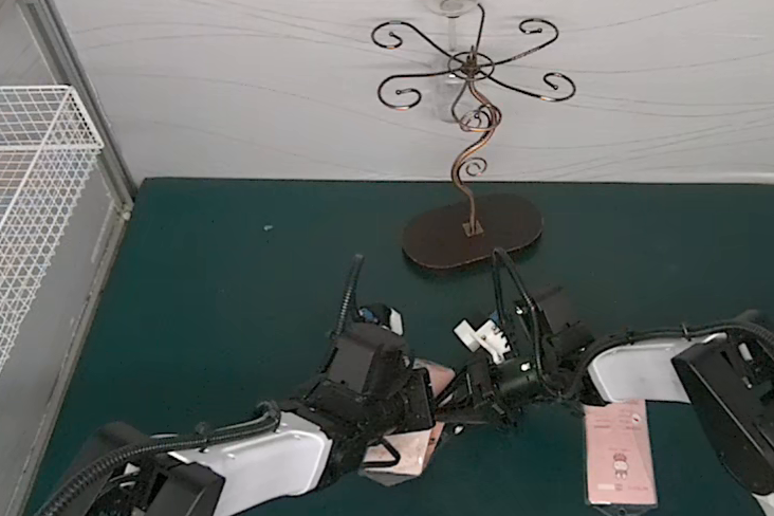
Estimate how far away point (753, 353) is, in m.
0.665
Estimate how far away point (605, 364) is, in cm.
78.1
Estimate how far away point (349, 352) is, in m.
0.742
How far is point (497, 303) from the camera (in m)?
0.983
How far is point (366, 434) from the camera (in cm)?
72.7
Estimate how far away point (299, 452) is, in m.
0.626
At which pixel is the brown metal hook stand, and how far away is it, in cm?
(489, 231), 116.8 cm
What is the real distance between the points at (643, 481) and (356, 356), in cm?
40.6
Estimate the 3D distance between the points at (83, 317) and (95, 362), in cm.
14.2
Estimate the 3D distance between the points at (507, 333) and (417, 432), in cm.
20.0
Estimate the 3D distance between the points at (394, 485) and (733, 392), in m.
0.430
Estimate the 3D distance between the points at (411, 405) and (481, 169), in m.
0.371
